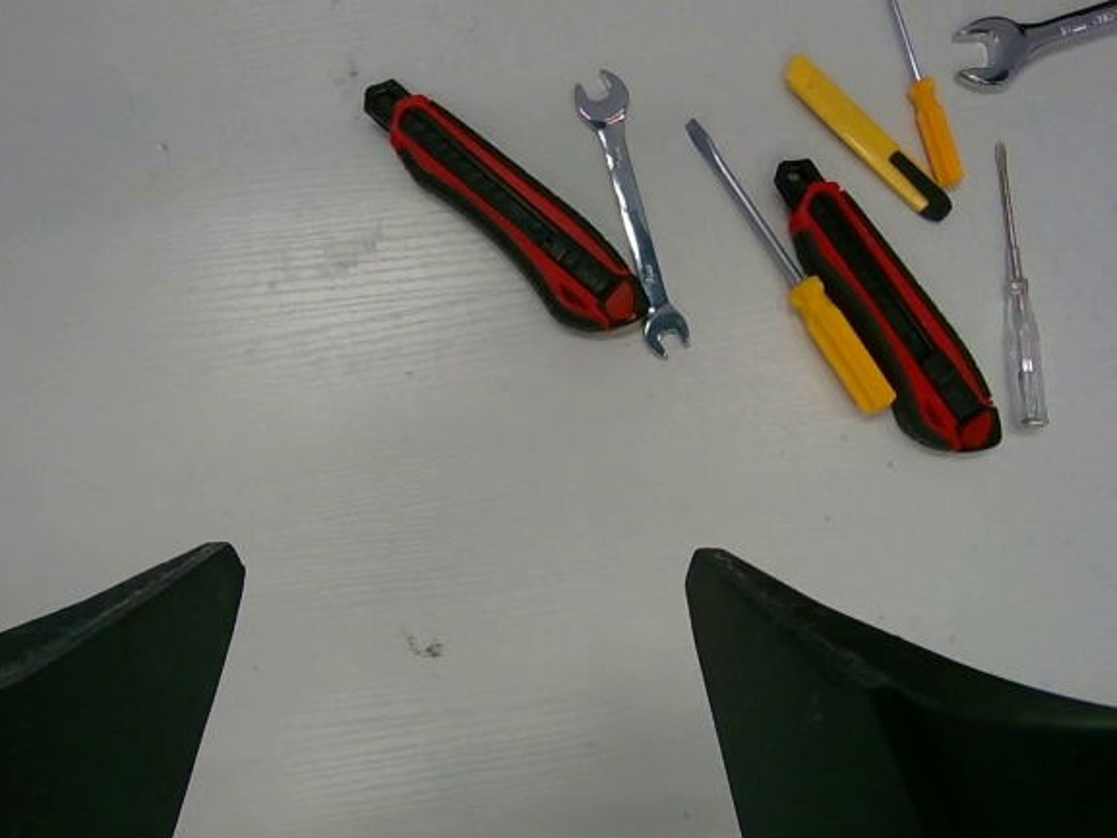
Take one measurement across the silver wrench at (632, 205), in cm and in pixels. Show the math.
Physical size ≈ 11.5 cm
Endpoints: (601, 96), (670, 332)
Size in pixels = √((670 − 601)² + (332 − 96)²) = 246 px
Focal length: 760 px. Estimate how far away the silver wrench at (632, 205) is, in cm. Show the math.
Depth = focal length × physical size / size in pixels = 760 × 11.5 / 246 = 35.5 cm
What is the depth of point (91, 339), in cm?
35.4
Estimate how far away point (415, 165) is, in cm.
34.1
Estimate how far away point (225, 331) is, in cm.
35.4
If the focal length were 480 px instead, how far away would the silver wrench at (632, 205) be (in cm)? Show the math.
Depth = focal length × physical size / size in pixels = 480 × 11.5 / 246 = 22.4 cm
